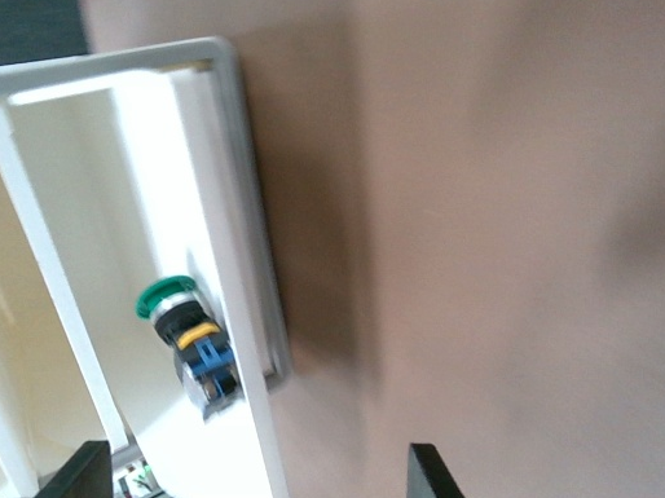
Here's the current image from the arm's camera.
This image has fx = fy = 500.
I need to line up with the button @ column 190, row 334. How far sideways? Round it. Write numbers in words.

Left: six centimetres.

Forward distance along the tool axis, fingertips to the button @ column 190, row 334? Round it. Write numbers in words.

Nineteen centimetres.

